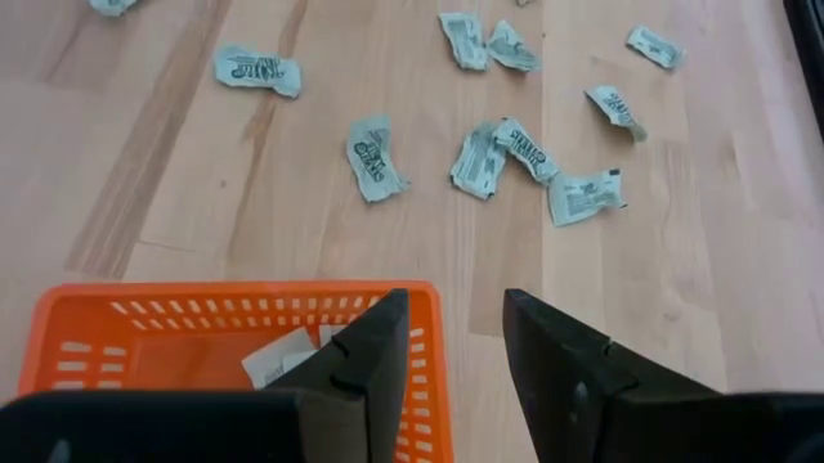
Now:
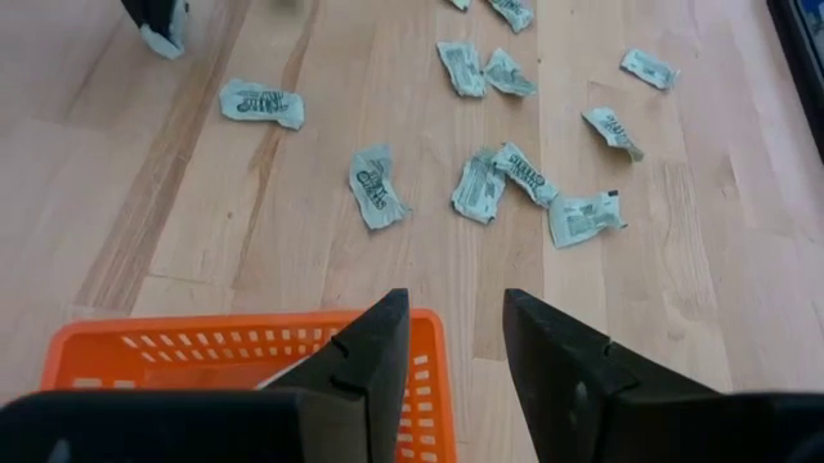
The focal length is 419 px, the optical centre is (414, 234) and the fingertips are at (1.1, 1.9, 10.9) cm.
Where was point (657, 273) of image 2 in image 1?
[655, 253]
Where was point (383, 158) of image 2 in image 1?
[381, 130]
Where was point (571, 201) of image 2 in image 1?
[571, 179]
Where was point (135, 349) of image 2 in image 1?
[125, 315]
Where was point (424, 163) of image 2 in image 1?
[423, 136]
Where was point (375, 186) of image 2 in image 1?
[373, 158]
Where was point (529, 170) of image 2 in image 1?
[530, 146]
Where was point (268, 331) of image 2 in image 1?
[262, 300]
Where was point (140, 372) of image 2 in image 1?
[131, 339]
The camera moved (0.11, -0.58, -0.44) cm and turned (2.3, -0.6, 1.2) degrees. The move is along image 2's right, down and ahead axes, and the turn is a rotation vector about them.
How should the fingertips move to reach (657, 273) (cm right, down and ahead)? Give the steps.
Match in image 1: (655, 253)
Lens distortion: small
With the camera's turn undone = (655, 253) rotated by (-2.3, 0.6, -1.2) degrees = (662, 265)
Shift in y = 265 - 273 = -8 px, too small to triangulate
Depth ≈ 30.3 cm
Right of the camera = (x - centre x) × depth / focal length = (657 - 414) × 30.3 / 419 = 17.6 cm
Down from the camera = (y - centre y) × depth / focal length = (273 - 234) × 30.3 / 419 = 2.8 cm
Offset = (right, down, depth) - fingertips = (17.6, 2.8, 30.3) - (1.1, 1.9, 10.9) = (16.5, 0.9, 19.4) cm
Would the fingertips close on that exact spot? no
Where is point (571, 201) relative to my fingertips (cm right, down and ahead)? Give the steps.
Match in image 1: (571, 179)
Lens distortion: small
With the camera's turn undone = (571, 179) rotated by (-2.3, 0.6, -1.2) degrees = (574, 193)
Shift in y = 193 - 201 = -8 px, too small to triangulate
Depth ≈ 30.0 cm
Right of the camera = (x - centre x) × depth / focal length = (571 - 414) × 30.0 / 419 = 11.2 cm
Down from the camera = (y - centre y) × depth / focal length = (201 - 234) × 30.0 / 419 = -2.4 cm
Offset = (right, down, depth) - fingertips = (11.2, -2.4, 30.0) - (1.1, 1.9, 10.9) = (10.1, -4.3, 19.1) cm
Would the fingertips close on that exact spot? no
